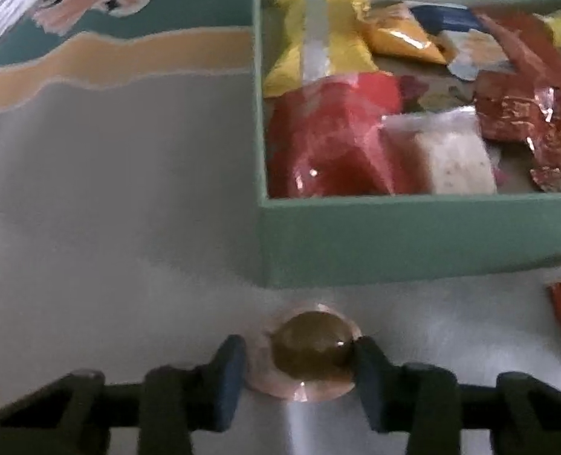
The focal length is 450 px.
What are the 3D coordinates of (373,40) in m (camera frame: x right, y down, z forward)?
(0.055, -0.114, 0.252)

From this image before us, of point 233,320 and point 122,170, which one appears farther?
point 122,170

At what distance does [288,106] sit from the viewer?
212 mm

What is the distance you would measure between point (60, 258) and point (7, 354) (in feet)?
0.169

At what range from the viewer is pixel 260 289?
0.603 feet

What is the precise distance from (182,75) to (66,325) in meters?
0.168

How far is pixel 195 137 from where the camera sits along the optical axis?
0.233 m

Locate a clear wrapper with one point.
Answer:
(314, 343)

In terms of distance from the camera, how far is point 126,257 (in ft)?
0.631

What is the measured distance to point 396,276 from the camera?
180 millimetres

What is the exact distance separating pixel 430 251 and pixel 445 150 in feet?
0.173

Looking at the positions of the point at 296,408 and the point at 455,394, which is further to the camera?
the point at 296,408

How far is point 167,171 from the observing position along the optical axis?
0.723 ft

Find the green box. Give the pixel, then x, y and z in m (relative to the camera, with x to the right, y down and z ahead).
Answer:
(474, 225), at (0.070, -0.001, 0.153)

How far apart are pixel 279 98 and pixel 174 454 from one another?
19.4 centimetres

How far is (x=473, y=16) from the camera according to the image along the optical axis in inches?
11.52

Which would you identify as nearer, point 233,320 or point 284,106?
point 233,320

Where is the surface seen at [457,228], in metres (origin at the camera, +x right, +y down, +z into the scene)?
(0.064, 0.000, 0.154)

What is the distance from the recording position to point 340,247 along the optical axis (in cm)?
16.0
